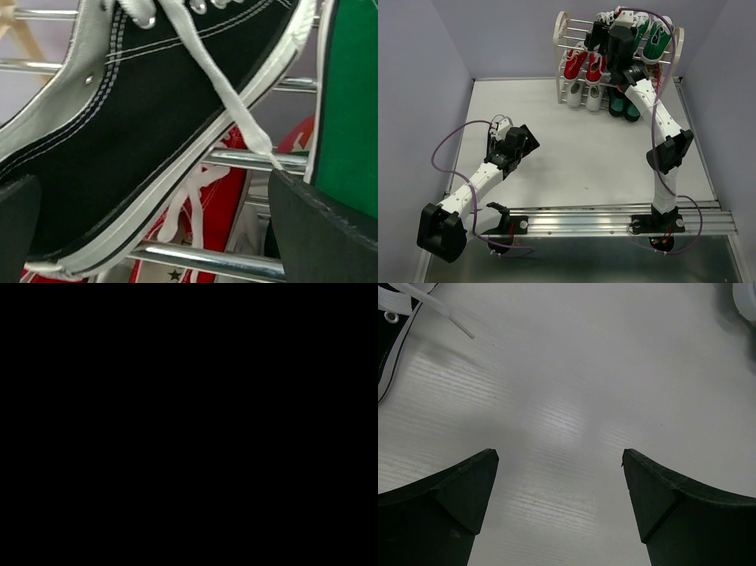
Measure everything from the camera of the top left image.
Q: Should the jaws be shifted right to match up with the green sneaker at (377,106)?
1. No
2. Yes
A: 2
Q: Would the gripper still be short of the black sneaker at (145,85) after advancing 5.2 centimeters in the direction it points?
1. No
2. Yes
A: 1
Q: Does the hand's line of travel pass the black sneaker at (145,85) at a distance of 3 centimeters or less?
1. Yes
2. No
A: 1
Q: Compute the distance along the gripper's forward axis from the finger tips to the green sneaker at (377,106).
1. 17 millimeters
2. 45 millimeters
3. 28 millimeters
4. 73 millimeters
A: 3
